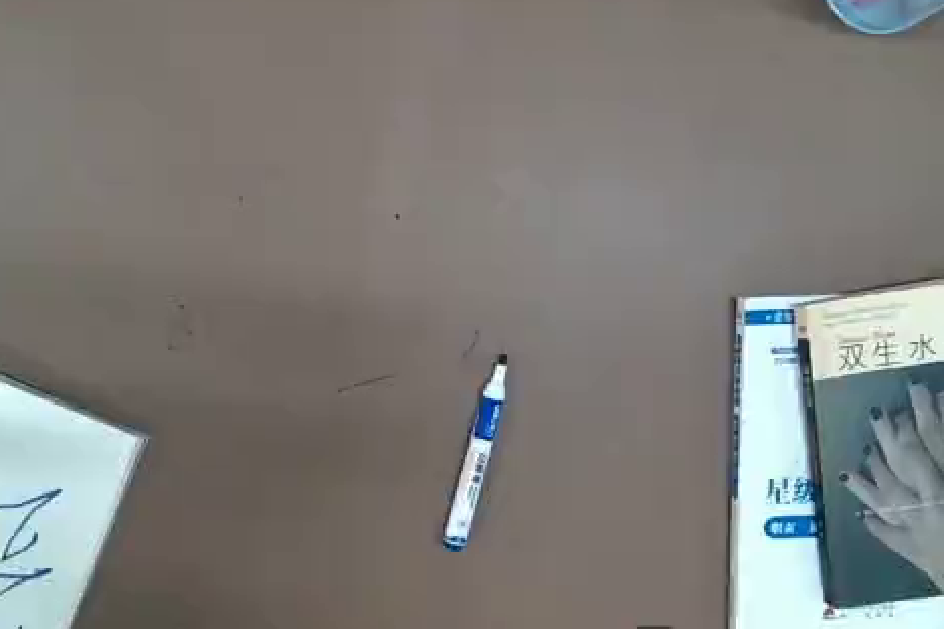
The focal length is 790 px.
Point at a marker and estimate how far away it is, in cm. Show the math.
Location: (469, 484)
Opposite edges: (452, 548), (506, 355)
Span in the image = sqrt((506 - 452)^2 + (548 - 355)^2) = 200 px
Real span: about 13.5 cm
Distance from the camera = focal length * real span / span in the image = 790 * 13.5 / 200 = 53.3 cm
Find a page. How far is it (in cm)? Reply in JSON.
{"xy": [11, 480], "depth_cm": 52.9}
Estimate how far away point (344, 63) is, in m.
0.503
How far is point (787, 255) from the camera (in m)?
0.518
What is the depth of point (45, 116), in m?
0.506
